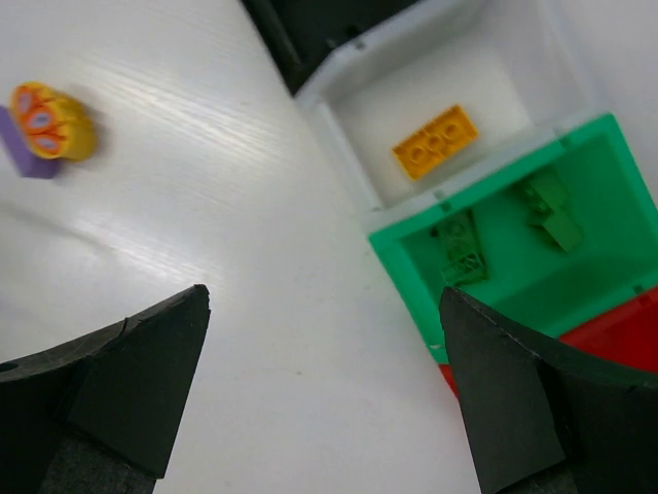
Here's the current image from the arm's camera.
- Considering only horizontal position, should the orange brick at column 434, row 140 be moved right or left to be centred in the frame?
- Left
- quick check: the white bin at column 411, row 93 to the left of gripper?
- No
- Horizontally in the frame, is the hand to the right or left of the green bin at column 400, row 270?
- Left
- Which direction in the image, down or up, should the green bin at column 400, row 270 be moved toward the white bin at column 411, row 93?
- Up
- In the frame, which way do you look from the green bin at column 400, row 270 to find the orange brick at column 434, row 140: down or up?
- Up
